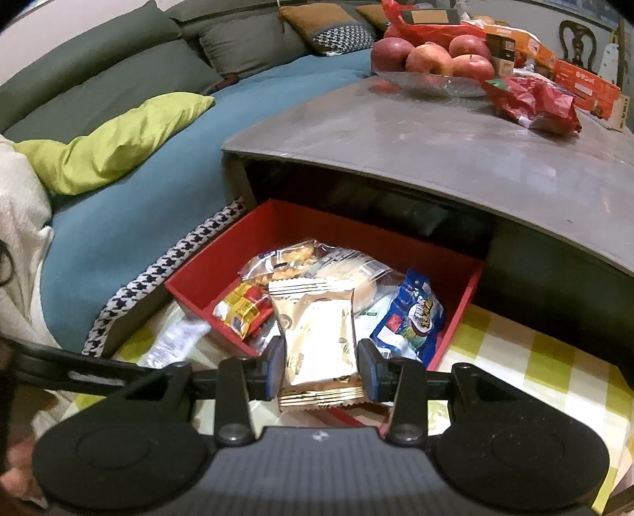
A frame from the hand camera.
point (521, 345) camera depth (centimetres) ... 25.0
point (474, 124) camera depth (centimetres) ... 30.7
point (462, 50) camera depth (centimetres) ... 37.8
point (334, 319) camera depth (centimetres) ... 15.1
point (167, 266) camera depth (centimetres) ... 34.0
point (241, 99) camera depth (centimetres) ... 54.0
